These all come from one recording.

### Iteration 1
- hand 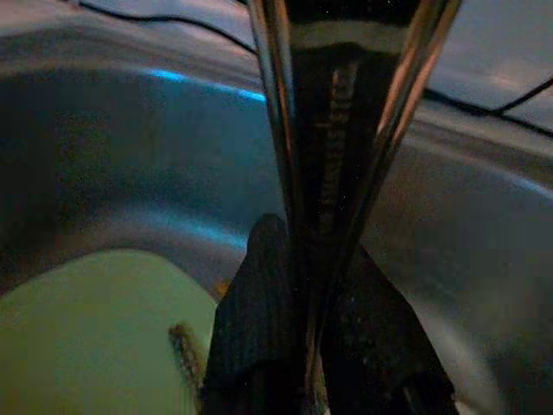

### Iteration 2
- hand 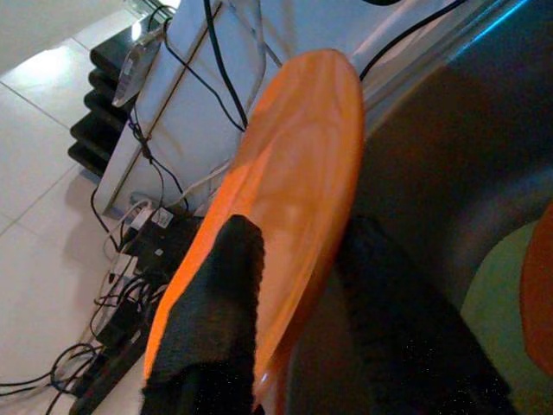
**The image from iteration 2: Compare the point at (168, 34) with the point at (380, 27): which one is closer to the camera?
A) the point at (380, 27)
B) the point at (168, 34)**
A

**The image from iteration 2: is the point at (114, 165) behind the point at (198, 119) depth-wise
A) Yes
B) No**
A

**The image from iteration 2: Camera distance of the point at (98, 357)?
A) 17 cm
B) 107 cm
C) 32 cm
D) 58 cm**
D

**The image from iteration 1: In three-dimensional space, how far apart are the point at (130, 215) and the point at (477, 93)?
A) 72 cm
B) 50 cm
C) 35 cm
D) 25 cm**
C

